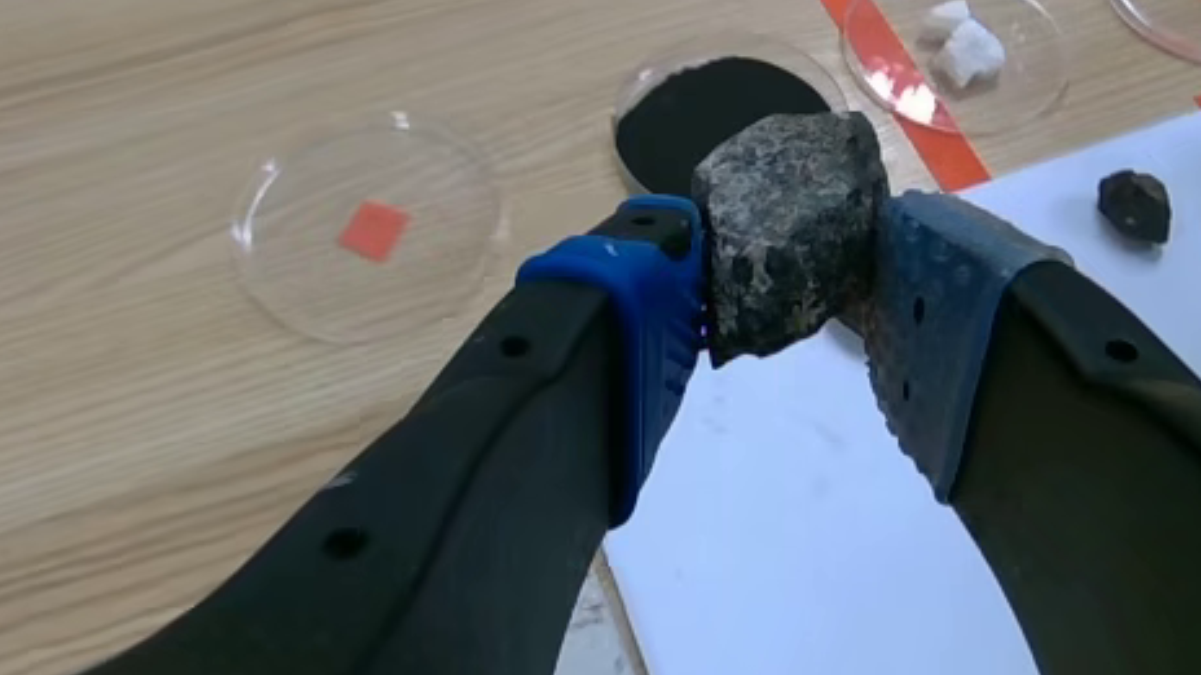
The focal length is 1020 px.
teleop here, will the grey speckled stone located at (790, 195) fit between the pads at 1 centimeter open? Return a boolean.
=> false
